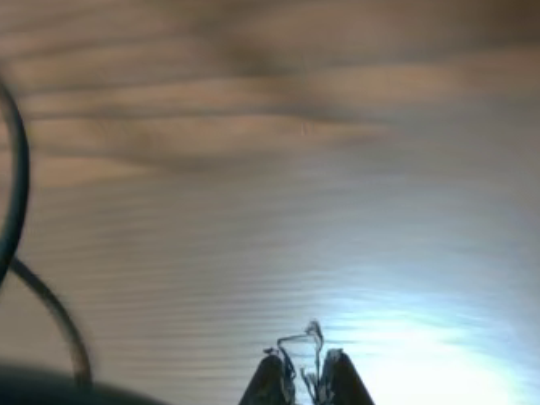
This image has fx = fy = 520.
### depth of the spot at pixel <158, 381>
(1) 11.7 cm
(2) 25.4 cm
2

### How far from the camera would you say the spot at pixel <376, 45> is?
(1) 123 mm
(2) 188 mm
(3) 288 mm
2

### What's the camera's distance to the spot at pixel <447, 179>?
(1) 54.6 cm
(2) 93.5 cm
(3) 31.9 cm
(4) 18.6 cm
4

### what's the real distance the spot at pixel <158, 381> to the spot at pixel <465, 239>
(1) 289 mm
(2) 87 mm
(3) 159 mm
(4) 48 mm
3

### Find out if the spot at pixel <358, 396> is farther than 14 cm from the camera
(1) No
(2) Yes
1

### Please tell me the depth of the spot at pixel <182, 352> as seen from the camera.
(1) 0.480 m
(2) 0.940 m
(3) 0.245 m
3

